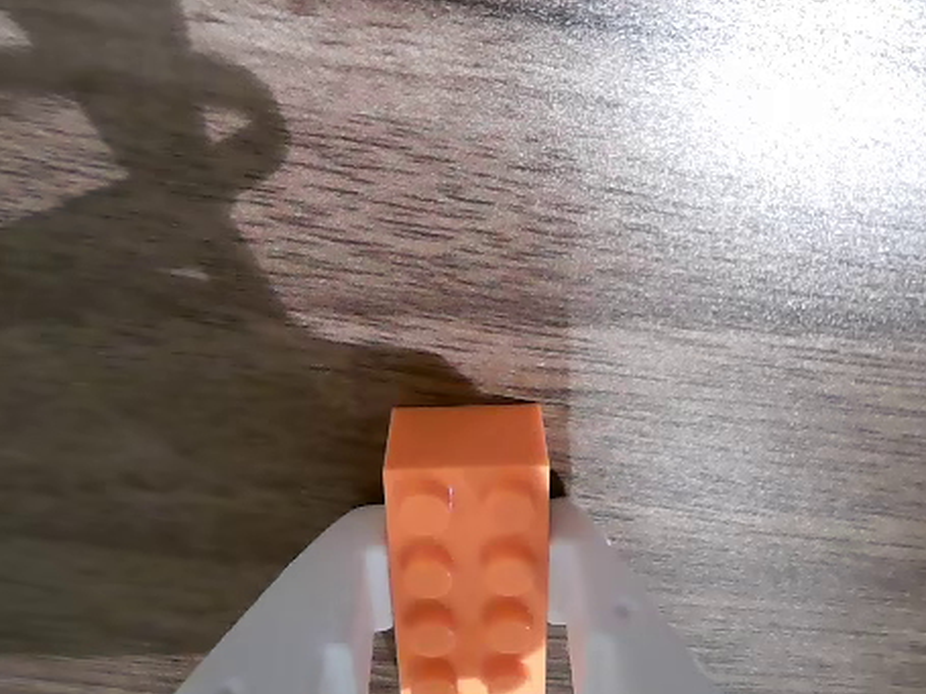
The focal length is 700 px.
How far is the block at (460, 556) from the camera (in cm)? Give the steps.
True size: about 2.0 cm
Edge pixels: (389, 556), (548, 556)
Apparent size = 548 - 389 = 159 px
Distance from the camera = focal length * true size / apparent size = 700 * 2.0 / 159 = 8.8 cm
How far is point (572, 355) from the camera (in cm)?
9.4
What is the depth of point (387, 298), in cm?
9.0
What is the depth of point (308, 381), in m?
0.094
